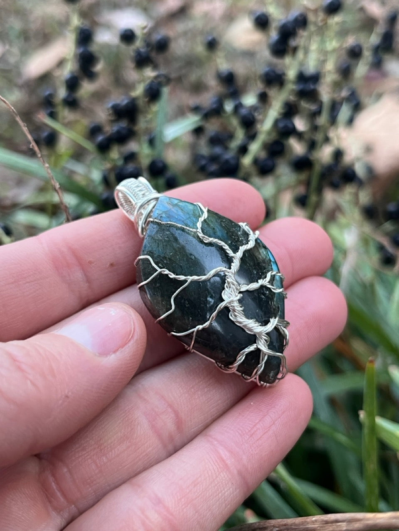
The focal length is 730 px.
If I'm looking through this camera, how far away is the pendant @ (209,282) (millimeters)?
Maybe 160 millimeters.
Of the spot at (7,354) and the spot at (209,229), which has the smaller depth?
I'd say the spot at (7,354).
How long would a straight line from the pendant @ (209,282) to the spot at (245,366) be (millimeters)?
Roughly 20 millimeters.
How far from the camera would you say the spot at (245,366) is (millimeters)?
Roughly 160 millimeters from the viewpoint.
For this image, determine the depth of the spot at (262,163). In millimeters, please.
Close to 203 millimeters.
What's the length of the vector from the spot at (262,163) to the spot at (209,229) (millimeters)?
That's roughly 44 millimeters.
